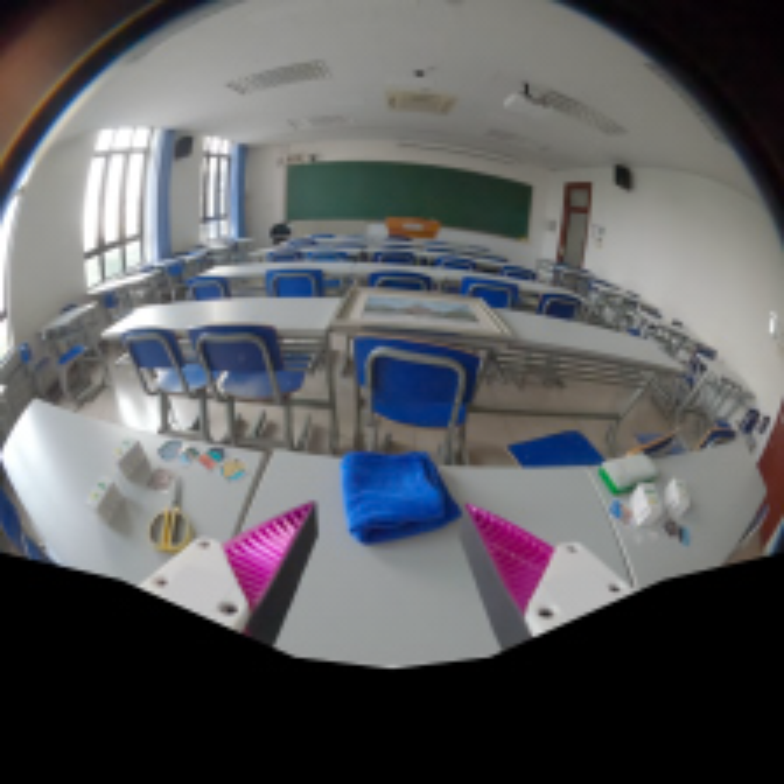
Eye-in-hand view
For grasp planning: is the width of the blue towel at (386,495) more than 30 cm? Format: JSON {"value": false}
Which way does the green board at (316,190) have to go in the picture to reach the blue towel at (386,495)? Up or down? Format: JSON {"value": "down"}
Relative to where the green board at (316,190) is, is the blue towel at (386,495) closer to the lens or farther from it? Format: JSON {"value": "closer"}
